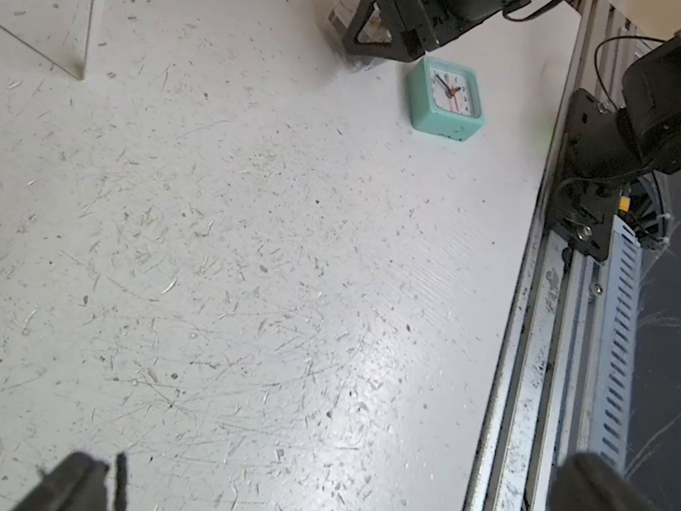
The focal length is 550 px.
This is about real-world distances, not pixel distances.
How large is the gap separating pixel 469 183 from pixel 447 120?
0.057 meters

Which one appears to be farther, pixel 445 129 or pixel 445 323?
pixel 445 129

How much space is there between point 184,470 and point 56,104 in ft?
0.730

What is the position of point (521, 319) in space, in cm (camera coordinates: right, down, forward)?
(14.7, 4.5, 46.4)

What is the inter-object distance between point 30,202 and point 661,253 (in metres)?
0.573

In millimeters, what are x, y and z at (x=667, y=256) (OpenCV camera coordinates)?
(337, -3, 579)

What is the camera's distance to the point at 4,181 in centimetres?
31.7

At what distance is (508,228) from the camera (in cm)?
49.3

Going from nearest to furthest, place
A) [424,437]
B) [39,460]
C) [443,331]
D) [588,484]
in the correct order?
[588,484], [39,460], [424,437], [443,331]

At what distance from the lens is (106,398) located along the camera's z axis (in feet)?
1.024

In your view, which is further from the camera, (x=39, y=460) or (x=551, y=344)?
(x=551, y=344)

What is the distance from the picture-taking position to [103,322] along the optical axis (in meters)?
0.321

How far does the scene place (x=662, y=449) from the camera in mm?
483

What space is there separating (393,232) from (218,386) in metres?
0.173

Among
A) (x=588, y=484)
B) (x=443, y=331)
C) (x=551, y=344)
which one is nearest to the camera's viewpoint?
(x=588, y=484)

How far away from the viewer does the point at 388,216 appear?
0.436 metres

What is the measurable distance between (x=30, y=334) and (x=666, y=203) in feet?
2.007

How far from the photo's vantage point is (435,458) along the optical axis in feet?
1.284

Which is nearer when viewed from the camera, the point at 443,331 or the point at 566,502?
the point at 566,502

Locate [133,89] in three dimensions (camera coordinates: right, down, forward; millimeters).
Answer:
(-144, -109, 371)

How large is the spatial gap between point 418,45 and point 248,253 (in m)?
0.196

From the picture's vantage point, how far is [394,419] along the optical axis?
38.6 cm

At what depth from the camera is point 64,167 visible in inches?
13.20
